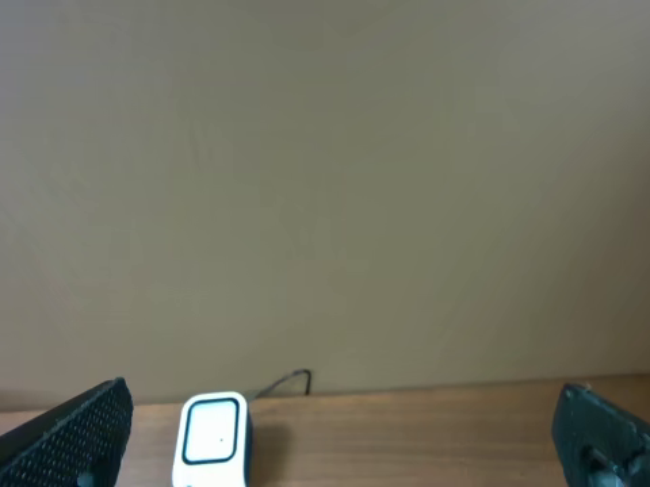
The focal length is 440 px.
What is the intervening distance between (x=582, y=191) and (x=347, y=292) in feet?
1.019

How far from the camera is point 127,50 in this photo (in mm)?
438

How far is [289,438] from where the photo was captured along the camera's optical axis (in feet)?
2.102

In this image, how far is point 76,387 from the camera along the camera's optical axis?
2.340 ft

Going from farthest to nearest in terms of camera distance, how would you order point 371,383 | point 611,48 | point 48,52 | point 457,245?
point 371,383 → point 457,245 → point 48,52 → point 611,48

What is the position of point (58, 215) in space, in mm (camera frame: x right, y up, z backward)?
(-323, 34, -545)

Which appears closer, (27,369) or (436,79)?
(436,79)

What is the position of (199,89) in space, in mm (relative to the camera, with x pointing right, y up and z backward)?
(-128, 158, -455)

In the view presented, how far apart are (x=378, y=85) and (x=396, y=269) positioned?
0.231 meters

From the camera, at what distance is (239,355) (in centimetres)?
66.0

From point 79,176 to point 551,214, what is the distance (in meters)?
0.554

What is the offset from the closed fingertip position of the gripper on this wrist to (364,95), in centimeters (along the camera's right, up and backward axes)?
(3.8, 18.7, -35.5)

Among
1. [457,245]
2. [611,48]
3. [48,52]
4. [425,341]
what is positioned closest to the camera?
[611,48]

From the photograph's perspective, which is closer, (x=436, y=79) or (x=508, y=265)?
(x=436, y=79)

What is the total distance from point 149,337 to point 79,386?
176mm

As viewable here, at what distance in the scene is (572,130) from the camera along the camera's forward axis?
456 mm

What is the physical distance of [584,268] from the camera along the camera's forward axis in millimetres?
549

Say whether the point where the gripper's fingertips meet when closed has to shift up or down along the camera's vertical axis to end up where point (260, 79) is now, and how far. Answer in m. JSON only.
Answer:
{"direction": "up", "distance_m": 0.201}

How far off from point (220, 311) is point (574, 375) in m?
0.538

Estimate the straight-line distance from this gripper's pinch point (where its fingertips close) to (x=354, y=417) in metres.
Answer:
0.608

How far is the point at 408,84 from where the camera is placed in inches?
17.38

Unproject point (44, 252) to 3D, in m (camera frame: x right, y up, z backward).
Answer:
(-0.360, -0.011, -0.575)

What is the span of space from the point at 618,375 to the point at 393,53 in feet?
1.927

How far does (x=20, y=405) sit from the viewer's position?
2.435ft

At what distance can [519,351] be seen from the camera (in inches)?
24.77

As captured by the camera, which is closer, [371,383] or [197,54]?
[197,54]

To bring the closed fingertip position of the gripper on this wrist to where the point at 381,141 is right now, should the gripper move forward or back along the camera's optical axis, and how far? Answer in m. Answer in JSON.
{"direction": "forward", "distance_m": 0.379}
